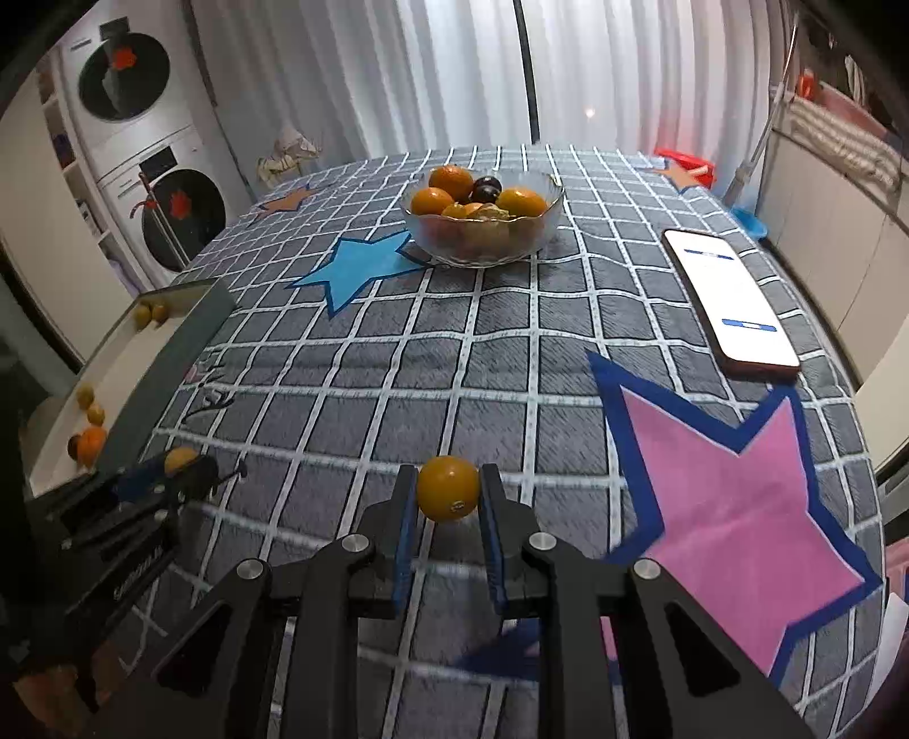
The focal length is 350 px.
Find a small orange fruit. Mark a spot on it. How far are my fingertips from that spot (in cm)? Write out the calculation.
Where the fingertips would meet: pixel (447, 484), depth: about 12.9 cm
Small orange fruit: pixel (447, 488), depth: about 10.6 cm
Ahead = object depth - fingertip depth = 10.6 - 12.9 = -2.3 cm
Right of the fingertips: about 0.0 cm
Down from the fingertips: about -0.5 cm
Straight-line distance = sqrt(ahead^2 + right^2 + down^2) = sqrt((-2.3)^2 + 0.0^2 + (-0.5)^2) = 2.4 cm
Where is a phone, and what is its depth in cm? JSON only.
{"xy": [730, 302], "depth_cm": 17.8}
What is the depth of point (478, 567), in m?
0.125
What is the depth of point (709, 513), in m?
0.115
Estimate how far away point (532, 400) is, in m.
0.169
